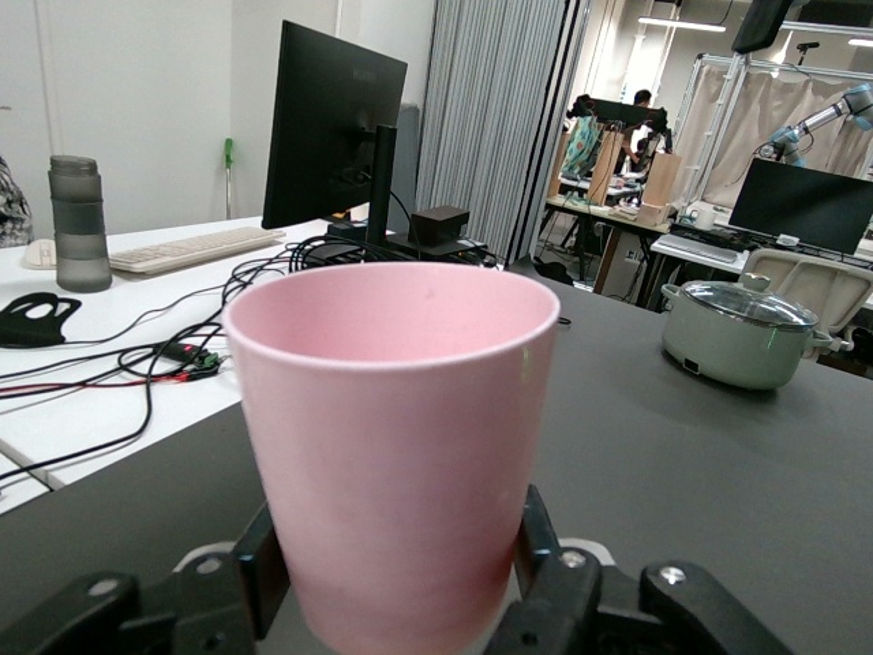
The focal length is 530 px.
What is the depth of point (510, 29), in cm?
230.6
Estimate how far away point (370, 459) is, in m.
0.09
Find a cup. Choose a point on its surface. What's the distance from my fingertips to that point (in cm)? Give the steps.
Where the fingertips would meet: at (407, 533), depth ≈ 16.4 cm
Cup: at (396, 423), depth ≈ 8.7 cm
Ahead = object depth - fingertip depth = 8.7 - 16.4 = -7.7 cm
Right of the fingertips ≈ 0.3 cm
Down from the fingertips ≈ -4.7 cm
Distance = √(ahead² + right² + down²) = √((-7.7)² + 0.3² + (-4.7)²) = 9.0 cm
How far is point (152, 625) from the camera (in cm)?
10.2
